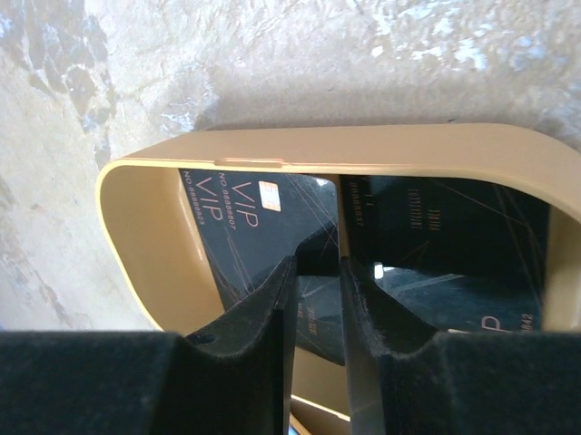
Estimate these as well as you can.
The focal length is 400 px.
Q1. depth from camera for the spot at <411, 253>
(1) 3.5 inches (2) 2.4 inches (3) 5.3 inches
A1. 3

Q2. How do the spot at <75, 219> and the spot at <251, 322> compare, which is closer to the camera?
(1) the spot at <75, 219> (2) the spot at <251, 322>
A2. 2

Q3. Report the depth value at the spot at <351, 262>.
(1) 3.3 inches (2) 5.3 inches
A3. 2

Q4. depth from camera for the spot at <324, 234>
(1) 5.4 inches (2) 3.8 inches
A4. 1

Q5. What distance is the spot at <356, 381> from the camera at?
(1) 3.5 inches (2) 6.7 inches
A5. 1

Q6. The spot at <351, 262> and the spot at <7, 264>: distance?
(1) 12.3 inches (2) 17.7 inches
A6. 2

